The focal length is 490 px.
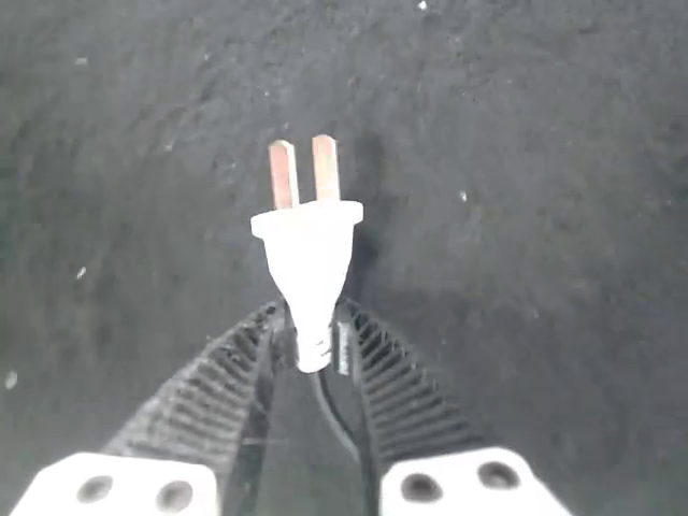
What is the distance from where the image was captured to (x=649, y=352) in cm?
12.8

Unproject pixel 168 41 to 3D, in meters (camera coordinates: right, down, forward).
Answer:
(-0.043, -0.053, 0.125)

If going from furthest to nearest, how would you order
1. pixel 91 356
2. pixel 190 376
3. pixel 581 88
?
pixel 91 356
pixel 581 88
pixel 190 376

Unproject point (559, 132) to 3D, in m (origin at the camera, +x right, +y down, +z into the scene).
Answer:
(0.055, -0.029, 0.121)

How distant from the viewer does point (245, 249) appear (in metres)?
0.132

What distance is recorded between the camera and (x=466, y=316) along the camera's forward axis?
0.131 meters

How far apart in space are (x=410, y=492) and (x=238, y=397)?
0.036 meters

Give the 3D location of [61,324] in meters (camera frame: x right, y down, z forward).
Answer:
(-0.079, 0.021, 0.140)

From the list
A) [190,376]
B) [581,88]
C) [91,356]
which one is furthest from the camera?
[91,356]

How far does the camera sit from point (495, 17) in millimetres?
118

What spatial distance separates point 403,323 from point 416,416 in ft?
0.147

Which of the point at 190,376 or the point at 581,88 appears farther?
the point at 581,88

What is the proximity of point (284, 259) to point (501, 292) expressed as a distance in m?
0.059

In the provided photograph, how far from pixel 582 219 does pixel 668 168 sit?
24 mm

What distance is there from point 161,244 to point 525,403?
10.8 centimetres

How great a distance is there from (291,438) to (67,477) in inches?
2.96

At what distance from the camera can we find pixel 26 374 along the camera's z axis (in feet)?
0.470

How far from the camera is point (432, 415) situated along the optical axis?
0.089 metres

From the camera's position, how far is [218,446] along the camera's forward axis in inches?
3.20

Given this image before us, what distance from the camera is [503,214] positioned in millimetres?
126

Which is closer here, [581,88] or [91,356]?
[581,88]

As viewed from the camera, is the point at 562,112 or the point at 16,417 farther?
the point at 16,417

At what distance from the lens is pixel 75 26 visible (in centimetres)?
12.5
